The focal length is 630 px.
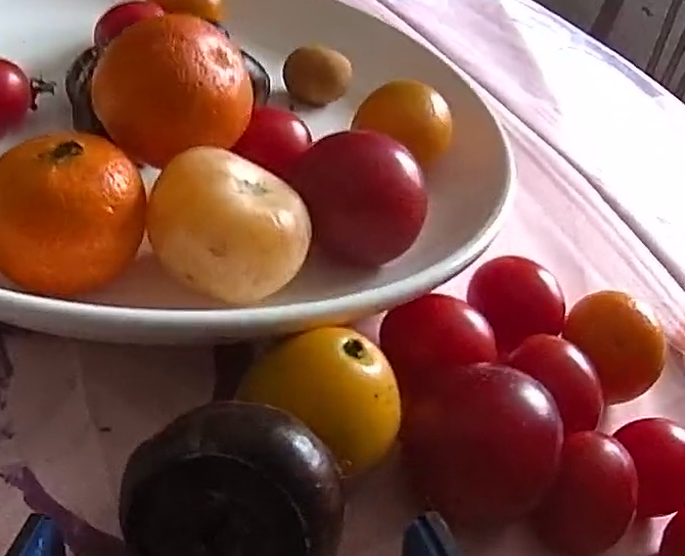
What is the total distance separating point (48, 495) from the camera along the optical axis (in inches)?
4.84

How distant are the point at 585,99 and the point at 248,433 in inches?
14.68

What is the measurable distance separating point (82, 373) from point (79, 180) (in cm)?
4.9

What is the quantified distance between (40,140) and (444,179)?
0.472 feet

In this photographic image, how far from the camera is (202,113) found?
162mm

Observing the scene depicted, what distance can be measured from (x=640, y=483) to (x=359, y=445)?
8.7 centimetres

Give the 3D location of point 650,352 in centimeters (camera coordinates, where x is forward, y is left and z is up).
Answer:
(17.6, -9.6, -1.9)

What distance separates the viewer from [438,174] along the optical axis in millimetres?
234

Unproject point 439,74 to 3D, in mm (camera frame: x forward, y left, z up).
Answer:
(273, -46, 92)

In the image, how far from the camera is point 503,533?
146 mm

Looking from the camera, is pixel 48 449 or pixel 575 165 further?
pixel 575 165

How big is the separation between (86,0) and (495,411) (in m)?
0.27

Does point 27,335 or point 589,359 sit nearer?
point 27,335

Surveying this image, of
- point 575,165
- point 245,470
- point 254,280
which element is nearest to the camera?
point 245,470

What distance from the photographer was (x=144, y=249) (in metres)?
0.17

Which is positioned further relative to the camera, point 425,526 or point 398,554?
point 398,554

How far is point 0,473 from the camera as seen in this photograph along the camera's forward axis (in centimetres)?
12.3

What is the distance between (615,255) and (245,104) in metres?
0.18

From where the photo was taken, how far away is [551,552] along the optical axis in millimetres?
146

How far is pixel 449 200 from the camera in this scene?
8.72 inches

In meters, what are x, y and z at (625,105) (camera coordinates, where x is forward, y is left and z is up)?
(0.415, -0.208, 0.129)

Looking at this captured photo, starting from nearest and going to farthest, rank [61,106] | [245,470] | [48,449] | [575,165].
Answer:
[245,470]
[48,449]
[61,106]
[575,165]

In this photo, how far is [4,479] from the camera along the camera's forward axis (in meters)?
0.12
